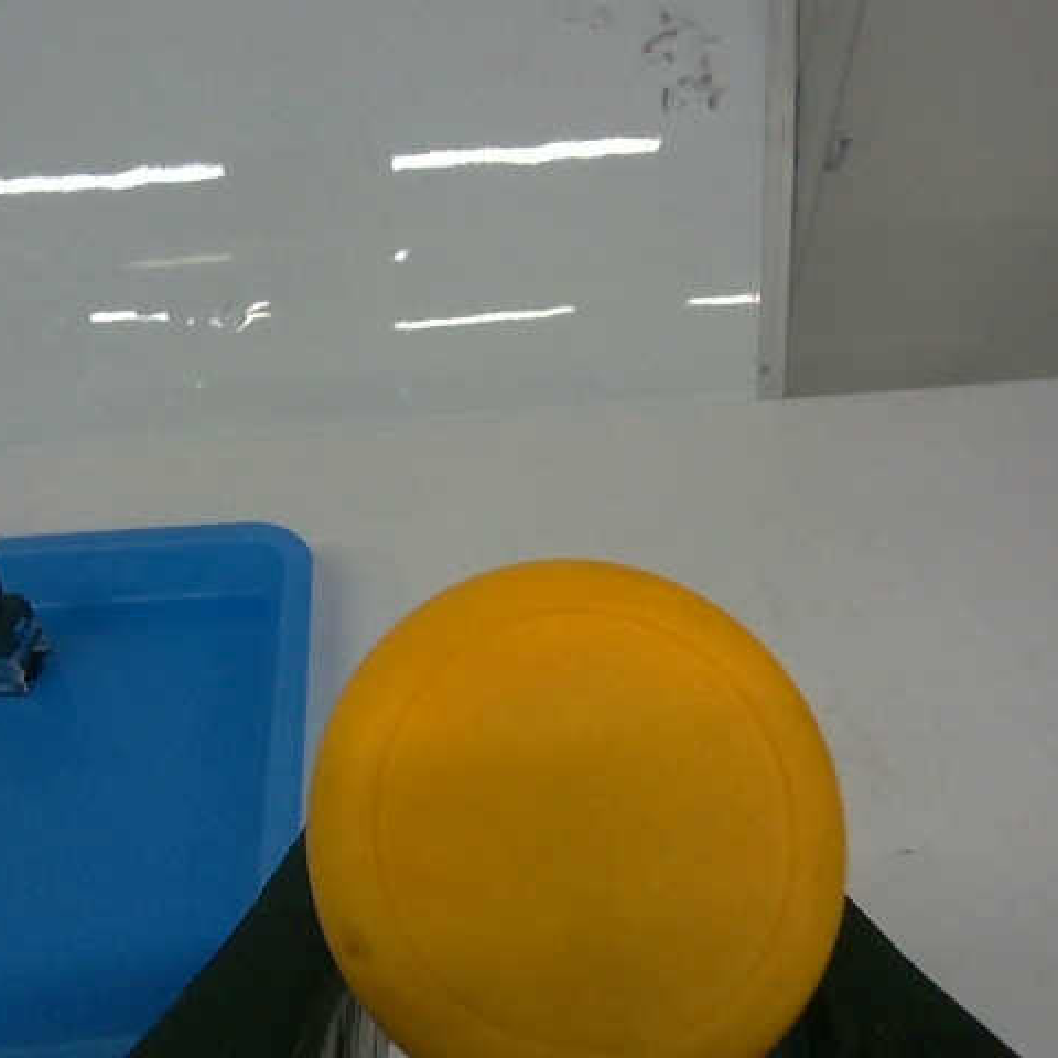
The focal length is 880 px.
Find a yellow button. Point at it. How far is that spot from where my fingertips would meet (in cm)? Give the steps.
Where the fingertips would meet: at (523, 749), depth ≈ 10.1 cm
Yellow button: at (578, 805), depth ≈ 6.5 cm
Forward = object depth - fingertip depth = 6.5 - 10.1 = -3.6 cm
Right of the fingertips ≈ 0.1 cm
Down from the fingertips ≈ -0.4 cm
Straight-line distance = sqrt(forward^2 + right^2 + down^2) = sqrt((-3.6)^2 + 0.1^2 + (-0.4)^2) = 3.6 cm
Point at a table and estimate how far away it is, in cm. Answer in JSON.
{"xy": [959, 554], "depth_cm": 48.4}
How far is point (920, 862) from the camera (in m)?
0.346
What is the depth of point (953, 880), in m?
0.340
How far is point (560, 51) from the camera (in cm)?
55.1
